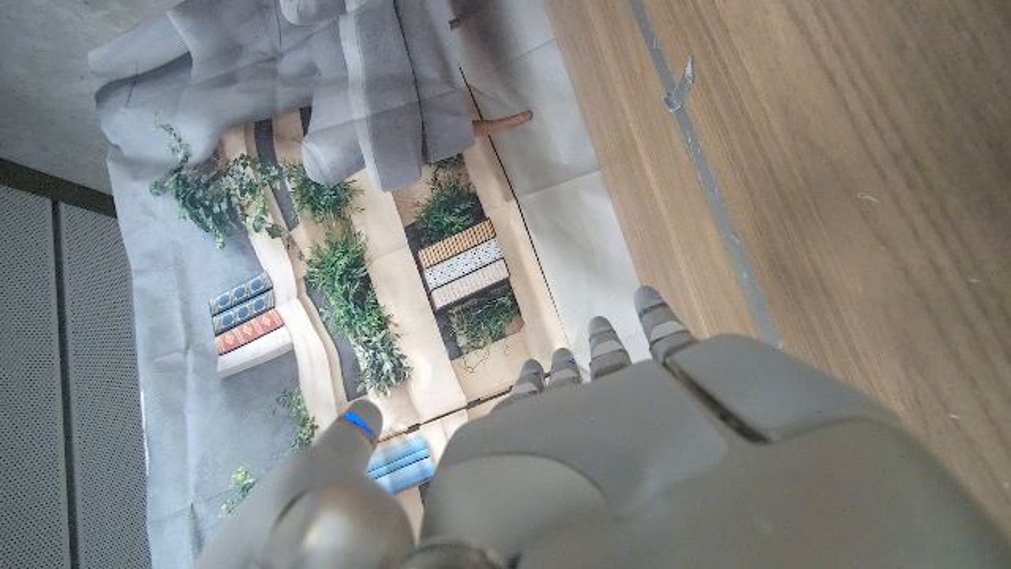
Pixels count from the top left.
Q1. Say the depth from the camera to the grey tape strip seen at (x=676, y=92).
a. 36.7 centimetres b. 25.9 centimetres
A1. b

